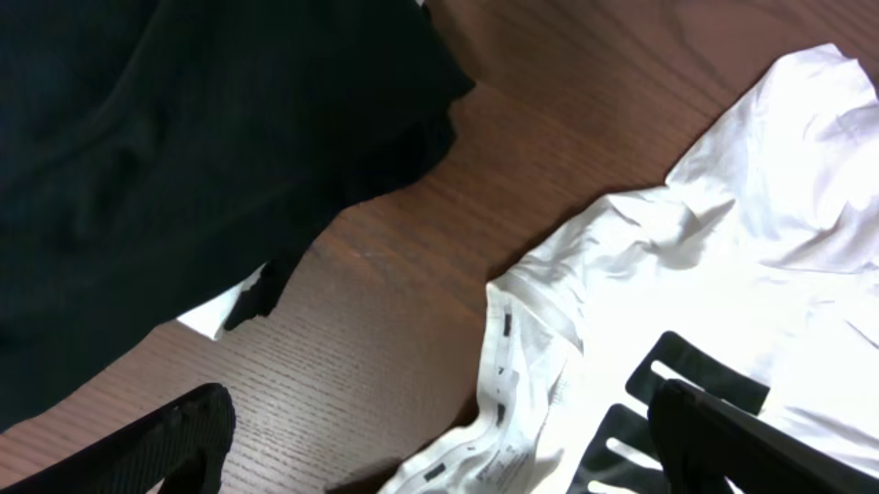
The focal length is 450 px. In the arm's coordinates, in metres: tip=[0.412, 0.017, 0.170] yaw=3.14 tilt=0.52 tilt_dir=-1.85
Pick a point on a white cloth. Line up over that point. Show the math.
White cloth: pixel (724, 258)
Spot straight below the gripper: (395, 313)
Error right in the image ≈ 0.217 m
Error up in the image ≈ 0.035 m
Image right, in the arm's axes = (cos(yaw), sin(yaw)) = (cos(3.14), sin(3.14)) = (-1.000, 0.002)
Image up, in the arm's axes = (-sin(yaw), cos(yaw)) = (-0.002, -1.000)
Move = error right · image right + error up · image up = 0.217 · (-1.000, 0.002) + 0.035 · (-0.002, -1.000) = (-0.217, -0.035) m
New position = tip + move = (0.412, 0.017) + (-0.217, -0.035) = (0.195, -0.018) m
Distance to move = √((-0.217)² + (-0.035)²) = 0.220 m
Lined up before moving (within 0.02 m)? 0.220 ≥ 0.02, so no
